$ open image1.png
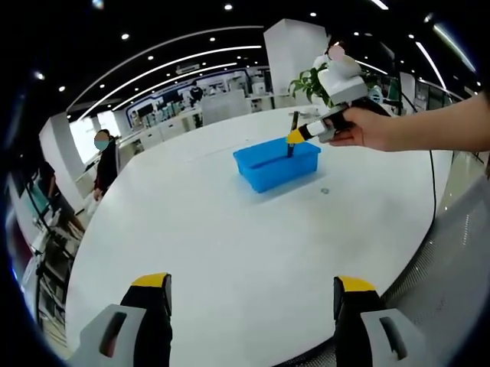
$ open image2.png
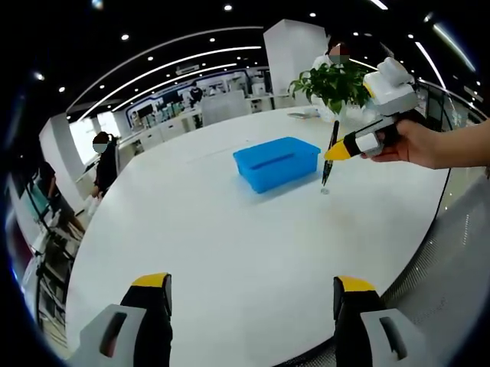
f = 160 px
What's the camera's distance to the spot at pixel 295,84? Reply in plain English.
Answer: 63.3 centimetres or so.
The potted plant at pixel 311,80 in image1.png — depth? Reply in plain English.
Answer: It's about 56.6 centimetres away.
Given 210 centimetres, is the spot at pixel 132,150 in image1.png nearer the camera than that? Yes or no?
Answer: no
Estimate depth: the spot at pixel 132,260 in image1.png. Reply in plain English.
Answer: Close to 23.1 centimetres.
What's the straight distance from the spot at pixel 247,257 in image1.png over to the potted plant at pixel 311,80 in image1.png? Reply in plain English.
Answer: Best guess: 76.9 centimetres.
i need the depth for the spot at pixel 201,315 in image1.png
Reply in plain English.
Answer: The spot at pixel 201,315 in image1.png sits about 15.6 centimetres away.
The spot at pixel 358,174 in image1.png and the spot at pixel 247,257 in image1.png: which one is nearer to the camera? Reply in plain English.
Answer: It looks like the spot at pixel 247,257 in image1.png is nearer.
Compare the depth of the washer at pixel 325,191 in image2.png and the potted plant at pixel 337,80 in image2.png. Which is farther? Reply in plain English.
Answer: the potted plant
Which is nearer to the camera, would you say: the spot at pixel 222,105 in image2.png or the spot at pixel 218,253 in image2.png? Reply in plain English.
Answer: The spot at pixel 218,253 in image2.png is closest.
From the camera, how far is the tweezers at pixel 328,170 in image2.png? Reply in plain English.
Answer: 25.7 centimetres from the camera.
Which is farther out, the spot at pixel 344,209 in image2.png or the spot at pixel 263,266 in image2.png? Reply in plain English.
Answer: That's the spot at pixel 344,209 in image2.png.
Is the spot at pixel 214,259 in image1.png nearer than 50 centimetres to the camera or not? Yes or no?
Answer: yes
